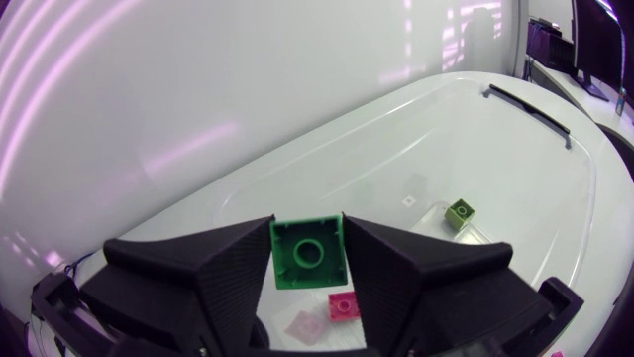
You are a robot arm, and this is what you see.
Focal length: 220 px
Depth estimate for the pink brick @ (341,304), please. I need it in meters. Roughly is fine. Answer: ~0.21 meters.
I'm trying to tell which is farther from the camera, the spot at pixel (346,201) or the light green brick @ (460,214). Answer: The spot at pixel (346,201).
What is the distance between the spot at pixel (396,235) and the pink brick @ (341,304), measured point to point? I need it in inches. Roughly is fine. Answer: ~8 inches.
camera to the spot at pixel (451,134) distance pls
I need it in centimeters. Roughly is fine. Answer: ~38 centimeters.
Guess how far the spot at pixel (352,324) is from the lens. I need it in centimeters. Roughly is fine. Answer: ~20 centimeters.
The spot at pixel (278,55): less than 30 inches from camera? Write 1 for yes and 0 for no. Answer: 1
